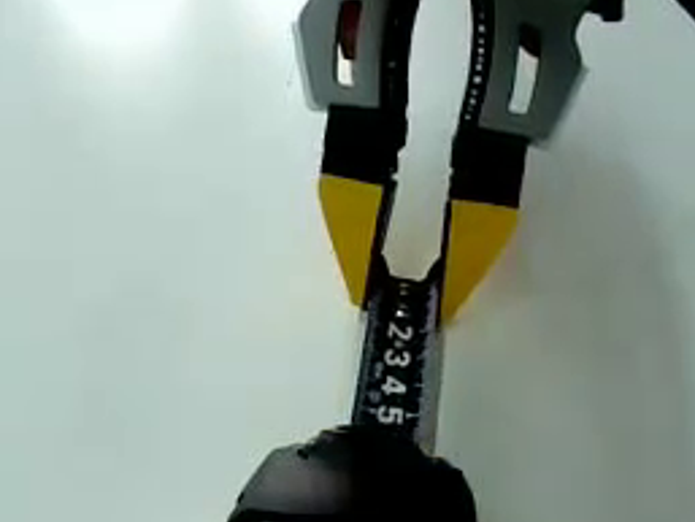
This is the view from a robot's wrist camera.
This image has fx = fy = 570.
| true distance the spot at pixel [25, 131] to the spot at pixel [615, 342] (cm) | 34 |
| deeper object, the spot at pixel [680, 215] vs the spot at pixel [60, 393] | spot at pixel [680, 215] |
| point-to-point distance the spot at pixel [60, 393]–the spot at pixel [680, 215] (cm) | 28 |
| the spot at pixel [25, 131] distance from lens (cm) | 32 |
| direct distance the spot at pixel [82, 336]–the spot at pixel [507, 109] (cm) | 17 |
